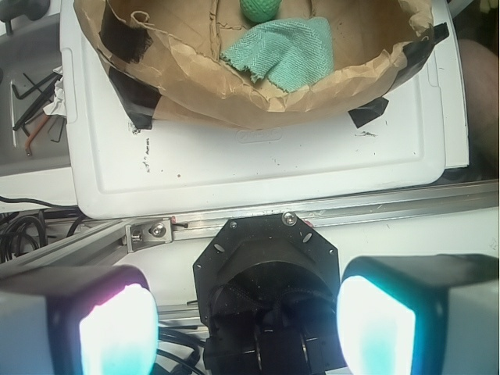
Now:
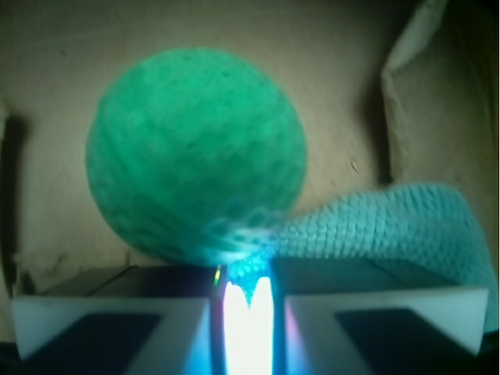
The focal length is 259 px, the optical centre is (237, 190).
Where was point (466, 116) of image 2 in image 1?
[361, 25]
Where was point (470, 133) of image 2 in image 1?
[361, 30]
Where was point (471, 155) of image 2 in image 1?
[359, 38]
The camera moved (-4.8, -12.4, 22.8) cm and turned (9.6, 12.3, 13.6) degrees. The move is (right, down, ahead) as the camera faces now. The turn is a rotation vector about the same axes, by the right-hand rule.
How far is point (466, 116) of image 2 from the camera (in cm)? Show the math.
Match in image 1: (361, 25)
Lens distortion: too large to triangulate
Depth by eye: about 8.3 cm
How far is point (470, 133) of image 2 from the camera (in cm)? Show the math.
Match in image 1: (361, 30)
Lens distortion: too large to triangulate
Depth by eye: about 8.3 cm
